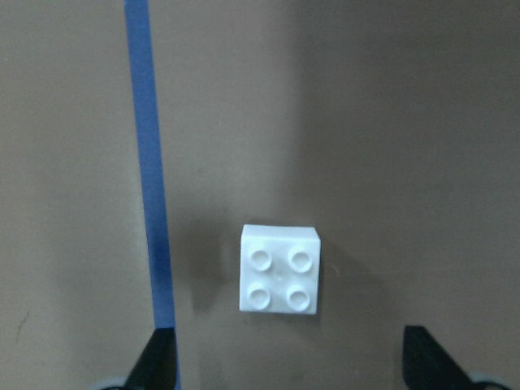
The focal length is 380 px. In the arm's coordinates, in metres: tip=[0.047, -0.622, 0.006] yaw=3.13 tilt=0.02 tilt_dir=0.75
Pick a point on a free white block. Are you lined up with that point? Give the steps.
Free white block: at (279, 255)
Where the gripper would land: (289, 313)
Gap right in the picture ≈ -0.004 m
Gap up in the picture ≈ 0.033 m
Picture right, in the arm's axes = (cos(yaw), sin(yaw)) = (cos(3.13), sin(3.13)) = (-1.000, 0.012)
Picture up, in the arm's axes = (-sin(yaw), cos(yaw)) = (-0.012, -1.000)
Move = gap right * picture right + gap up * picture up = -0.004 * (-1.000, 0.012) + 0.033 * (-0.012, -1.000) = (0.004, -0.033) m
New position = tip + move = (0.047, -0.622) + (0.004, -0.033) = (0.051, -0.655) m
Length of the move = sqrt(0.004^2 + (-0.033)^2) = 0.033 m
Lined up (within 0.02 m)? 0.033 >= 0.02, so no
